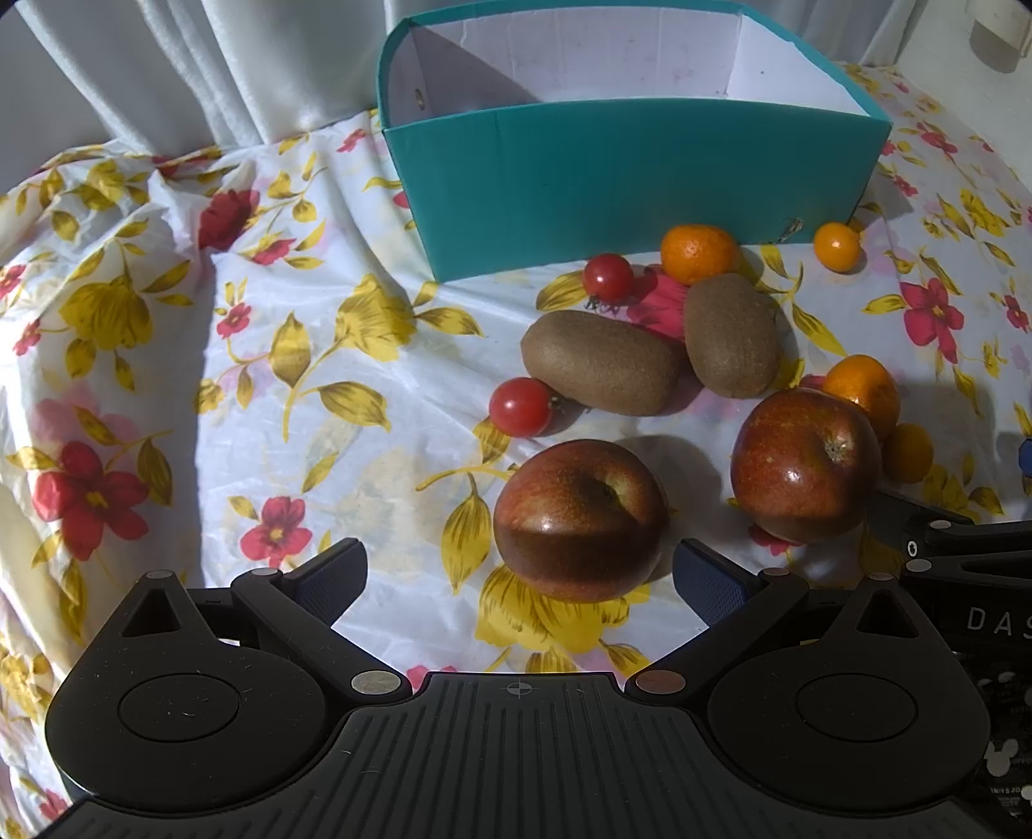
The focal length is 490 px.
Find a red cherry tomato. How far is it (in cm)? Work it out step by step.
Position in the image: (521, 403)
Edges: (489, 407), (552, 407)
Size in pixels = 552 − 489 = 63 px
Actual size ≈ 2.8 cm
Distance from the camera = focal length × actual size / size in pixels = 490 × 2.8 / 63 = 21.8 cm
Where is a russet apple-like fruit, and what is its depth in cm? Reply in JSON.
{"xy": [582, 517], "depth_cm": 16.0}
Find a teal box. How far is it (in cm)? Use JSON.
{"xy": [567, 129], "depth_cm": 18.6}
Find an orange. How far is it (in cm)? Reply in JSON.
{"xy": [693, 252], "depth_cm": 22.9}
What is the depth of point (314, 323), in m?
0.273
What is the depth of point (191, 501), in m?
0.234
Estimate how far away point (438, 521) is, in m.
0.218
